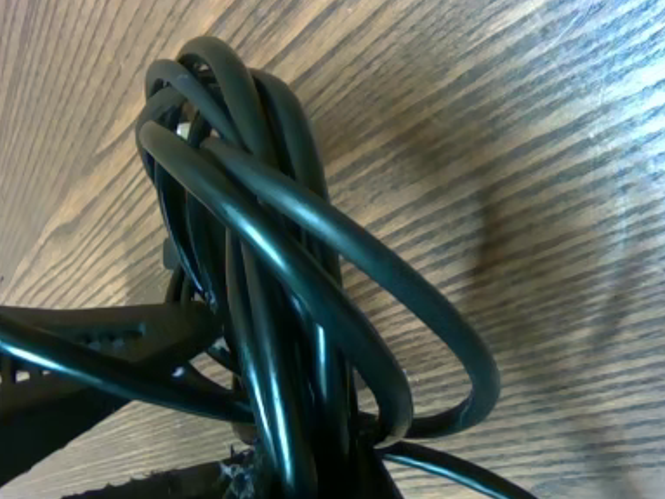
| direct distance pixel column 243, row 16–pixel column 334, row 77 (m) | 0.04 |
| camera depth of pixel column 334, row 77 (m) | 0.15 |
| 3D dist pixel column 372, row 445 to pixel column 421, row 141 (m) | 0.07 |
